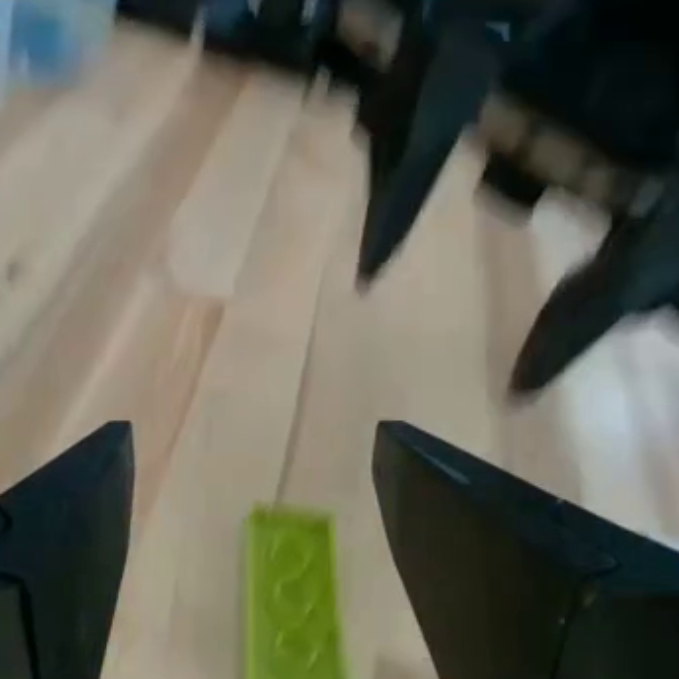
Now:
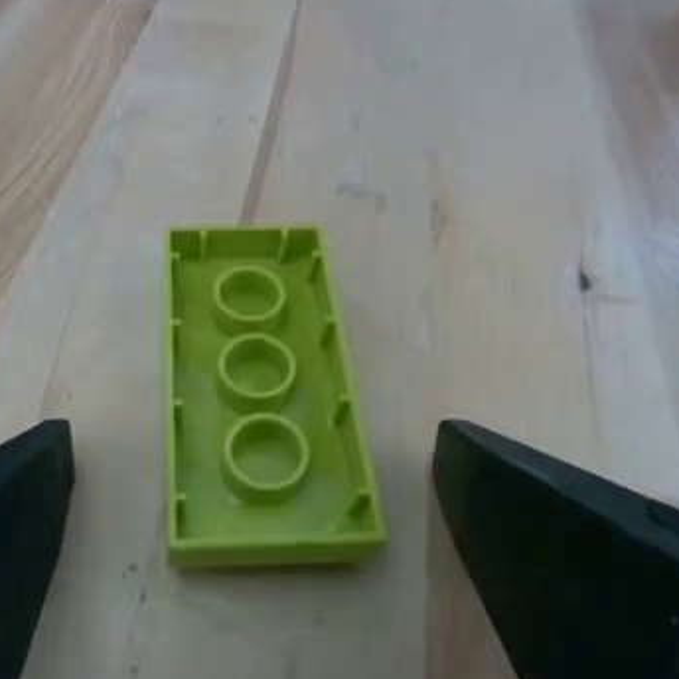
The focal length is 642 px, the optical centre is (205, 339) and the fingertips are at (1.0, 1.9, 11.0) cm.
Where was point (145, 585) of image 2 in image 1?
out of view
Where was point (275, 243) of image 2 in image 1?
[306, 522]
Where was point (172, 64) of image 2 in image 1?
[237, 360]
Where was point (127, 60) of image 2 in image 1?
[208, 356]
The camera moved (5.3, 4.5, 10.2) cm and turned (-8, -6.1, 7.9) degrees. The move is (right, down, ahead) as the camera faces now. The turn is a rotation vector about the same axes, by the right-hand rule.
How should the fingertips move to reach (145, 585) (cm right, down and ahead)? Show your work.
Match in image 1: out of view, so can't triangulate
Depth ≈ 10.0 cm
Right of the camera = (x - centre x) × depth / focal length = (145 - 205) × 10.0 / 642 = -0.9 cm
Down from the camera = (y - centre y) × depth / focal length = (585 - 339) × 10.0 / 642 = 3.8 cm
From the fingertips = (right, down, depth) - fingertips = (-0.9, 3.8, 10.0) - (1.0, 1.9, 11.0) = (-1.9, 1.9, -1.0) cm
Between the fingers? maybe
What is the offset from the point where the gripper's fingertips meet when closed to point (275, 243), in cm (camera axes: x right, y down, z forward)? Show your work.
Match in image 1: (306, 522)
Lens distortion: small
Without the rotation = (306, 522) rotated by (8, 6.1, -7.9) degrees = (392, 412)
Disparity in y = 412 - 243 = 169 px
Pixels from centre = 412 - 339 = 73 px
Depth = (focal length × move down - pixels from centre × move ahead) / disparity = (642 × 4.5 - 73 × 10.2) / 169 = (2889 - 744.6) / 169 = 2144.4 / 169 = 12.7 cm
Right of the camera = (x - centre x) × depth / focal length = (275 - 205) × 12.7 / 642 = 1.4 cm
Down from the camera = (y - centre y) × depth / focal length = (243 - 339) × 12.7 / 642 = -1.9 cm
From the fingertips = (right, down, depth) - fingertips = (1.4, -1.9, 12.7) - (1.0, 1.9, 11.0) = (0.4, -3.8, 1.7) cm
Between the fingers? no
